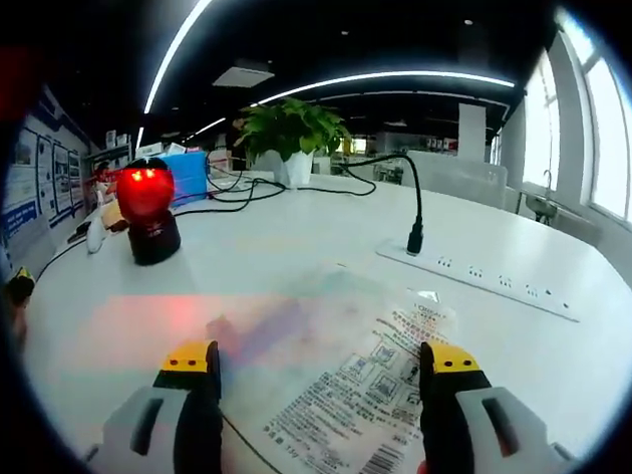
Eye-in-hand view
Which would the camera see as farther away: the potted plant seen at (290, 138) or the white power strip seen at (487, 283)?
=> potted plant
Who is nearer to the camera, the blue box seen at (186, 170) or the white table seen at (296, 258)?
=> white table
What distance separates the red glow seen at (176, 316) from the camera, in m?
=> 0.141
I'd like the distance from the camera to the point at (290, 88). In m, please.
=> 3.857
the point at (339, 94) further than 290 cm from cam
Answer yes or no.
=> yes
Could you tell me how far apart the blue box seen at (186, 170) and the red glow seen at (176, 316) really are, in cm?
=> 49.9
